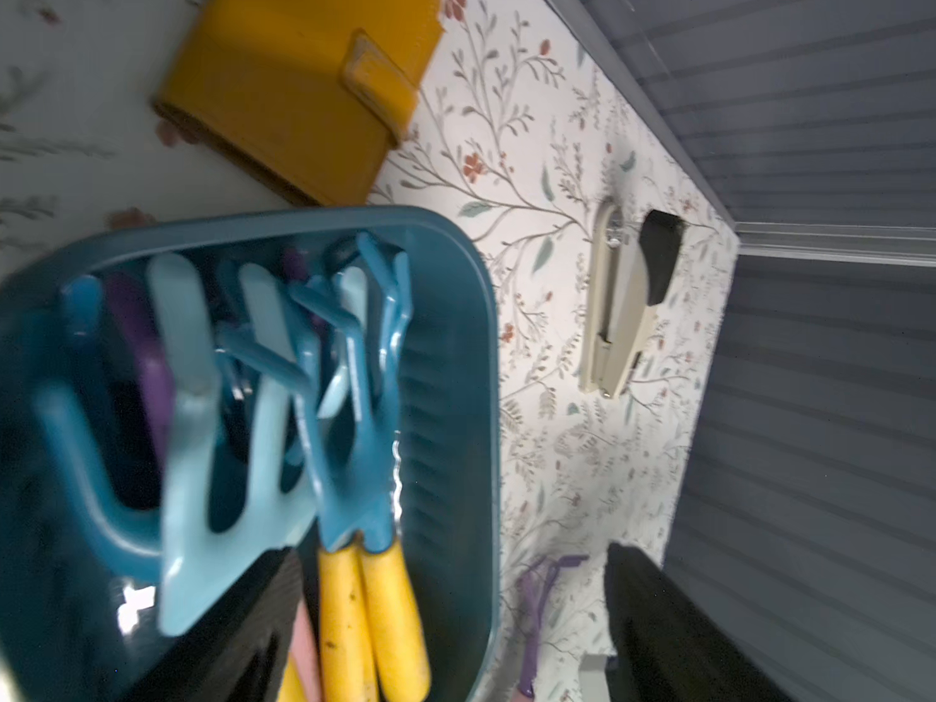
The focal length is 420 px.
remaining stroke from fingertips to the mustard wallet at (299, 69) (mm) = 112
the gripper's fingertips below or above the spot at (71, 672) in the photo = above
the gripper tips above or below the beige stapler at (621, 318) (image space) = below
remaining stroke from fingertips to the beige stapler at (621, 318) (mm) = 246
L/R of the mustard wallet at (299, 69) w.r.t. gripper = left
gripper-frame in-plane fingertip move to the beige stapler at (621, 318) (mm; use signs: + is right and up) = 142, -59
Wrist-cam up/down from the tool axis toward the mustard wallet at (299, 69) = up
